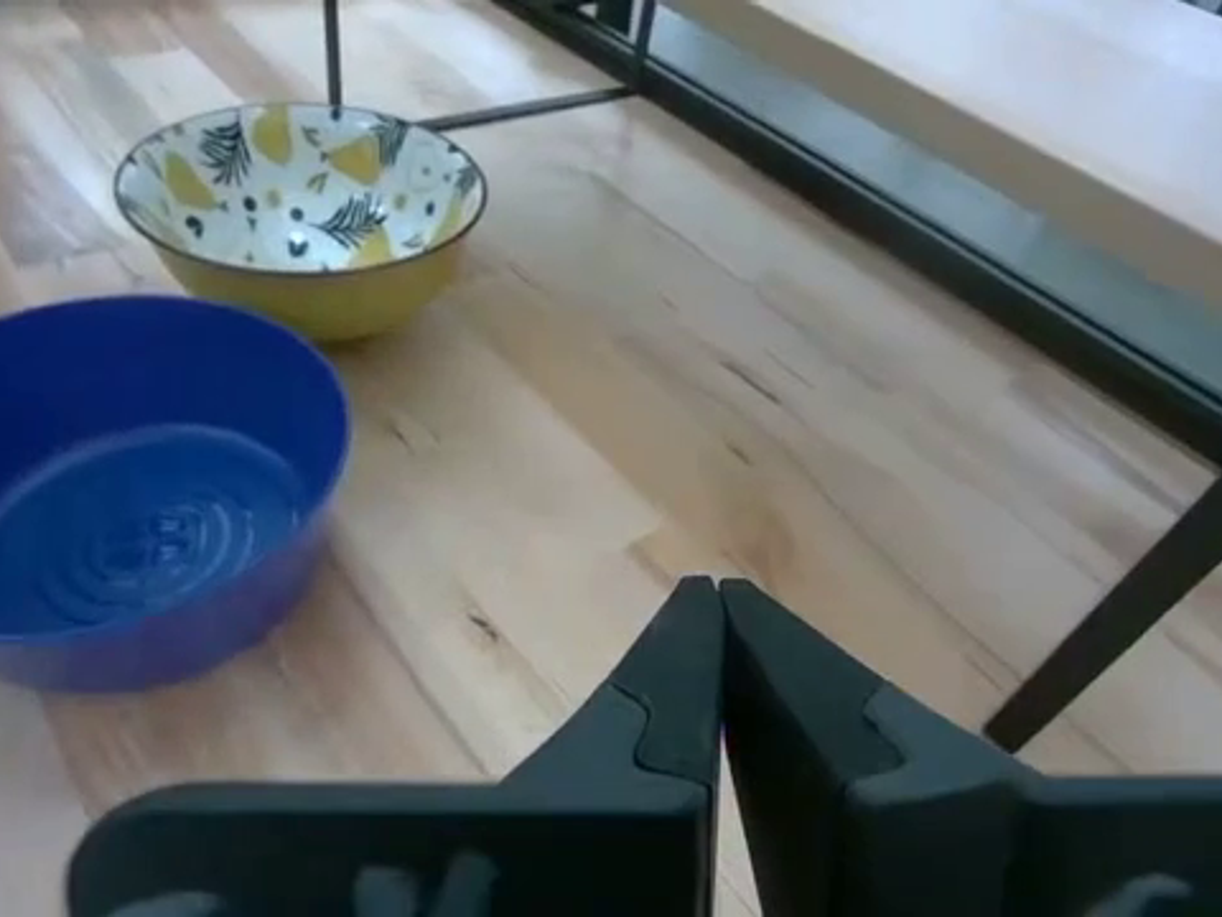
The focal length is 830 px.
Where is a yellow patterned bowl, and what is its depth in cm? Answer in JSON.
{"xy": [304, 205], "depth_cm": 33.4}
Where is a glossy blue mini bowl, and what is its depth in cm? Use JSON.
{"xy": [82, 467], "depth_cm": 24.9}
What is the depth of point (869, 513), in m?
0.295
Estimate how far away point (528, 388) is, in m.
0.313
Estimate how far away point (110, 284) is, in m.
0.317
